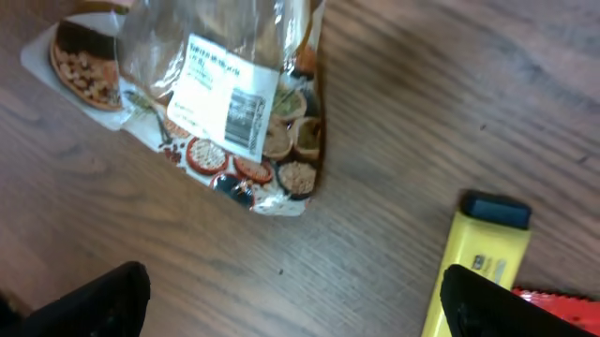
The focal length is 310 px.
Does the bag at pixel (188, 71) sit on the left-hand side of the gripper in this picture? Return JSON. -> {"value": true}
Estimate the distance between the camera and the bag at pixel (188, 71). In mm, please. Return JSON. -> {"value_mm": 129}
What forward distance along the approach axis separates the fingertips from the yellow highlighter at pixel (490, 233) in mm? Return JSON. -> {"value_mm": 20}
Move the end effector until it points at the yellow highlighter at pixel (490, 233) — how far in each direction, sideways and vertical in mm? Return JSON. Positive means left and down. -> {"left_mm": -72, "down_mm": -2}
